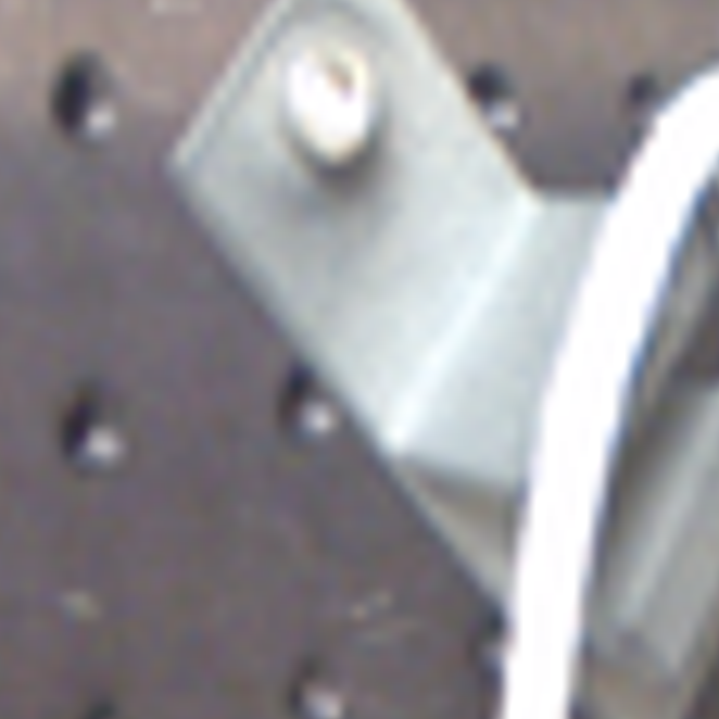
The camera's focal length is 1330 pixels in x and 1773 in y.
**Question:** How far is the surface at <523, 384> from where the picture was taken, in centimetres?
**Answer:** 13 centimetres

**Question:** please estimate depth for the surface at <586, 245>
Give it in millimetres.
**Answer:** 140 millimetres

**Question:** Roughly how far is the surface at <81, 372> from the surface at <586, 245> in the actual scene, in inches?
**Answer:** 2 inches

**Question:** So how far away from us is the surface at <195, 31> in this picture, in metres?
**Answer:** 0.14 metres

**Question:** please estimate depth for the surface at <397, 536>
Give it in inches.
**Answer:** 6 inches

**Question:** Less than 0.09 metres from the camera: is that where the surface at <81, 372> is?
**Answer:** no

